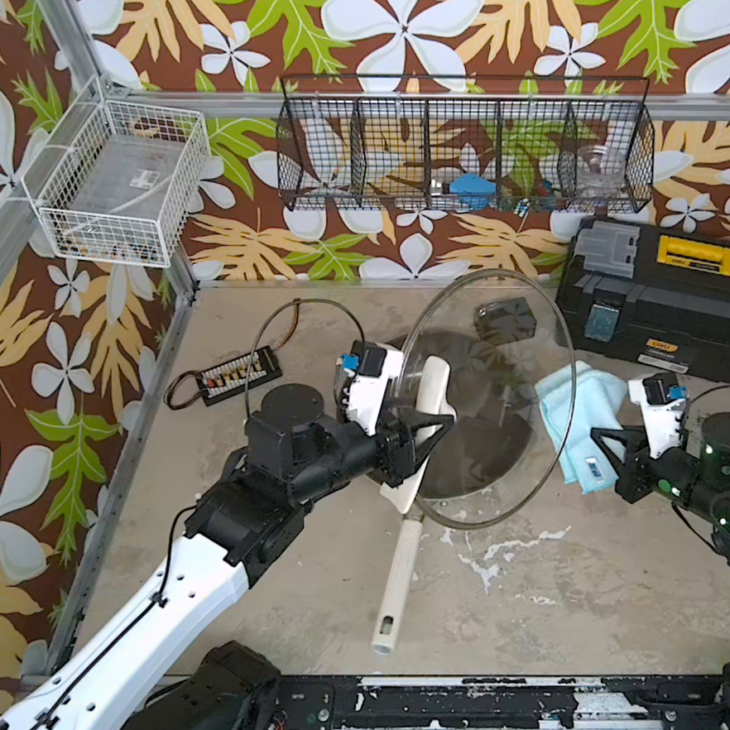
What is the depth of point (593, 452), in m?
0.985
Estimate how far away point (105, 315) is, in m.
0.985
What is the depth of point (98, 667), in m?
0.437
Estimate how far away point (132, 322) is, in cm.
107.1
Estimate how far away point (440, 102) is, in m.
0.935
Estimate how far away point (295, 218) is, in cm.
114.8
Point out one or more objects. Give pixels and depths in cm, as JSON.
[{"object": "blue object in basket", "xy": [474, 190], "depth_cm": 96.4}, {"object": "black wire basket", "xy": [403, 141], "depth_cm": 100.3}, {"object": "black base rail", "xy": [689, 710], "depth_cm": 75.5}]
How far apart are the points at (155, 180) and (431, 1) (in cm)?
46.9
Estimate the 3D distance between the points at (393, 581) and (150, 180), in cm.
65.4
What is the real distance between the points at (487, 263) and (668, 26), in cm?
52.0
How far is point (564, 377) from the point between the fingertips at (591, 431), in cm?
7.8
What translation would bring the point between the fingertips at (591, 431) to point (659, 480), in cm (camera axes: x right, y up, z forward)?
5.2, -4.1, -10.0
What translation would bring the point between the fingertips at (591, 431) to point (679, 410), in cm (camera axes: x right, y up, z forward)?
7.1, 3.8, -10.8
